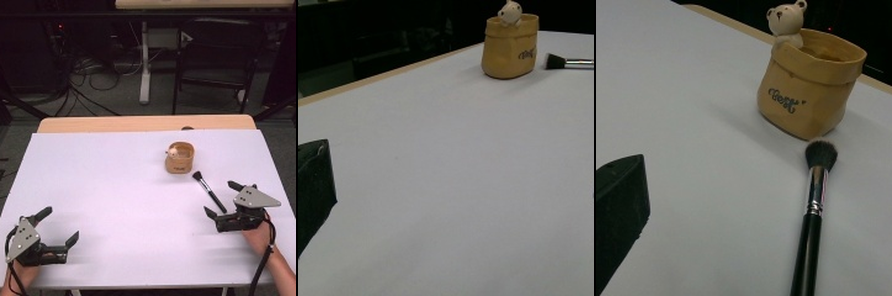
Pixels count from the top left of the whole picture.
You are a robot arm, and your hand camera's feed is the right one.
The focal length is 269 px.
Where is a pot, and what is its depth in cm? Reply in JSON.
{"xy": [811, 81], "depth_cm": 21.0}
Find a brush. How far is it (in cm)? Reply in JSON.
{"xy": [814, 208], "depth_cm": 17.0}
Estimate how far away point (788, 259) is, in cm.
15.4
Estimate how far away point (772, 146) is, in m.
0.233
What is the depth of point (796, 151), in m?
0.233
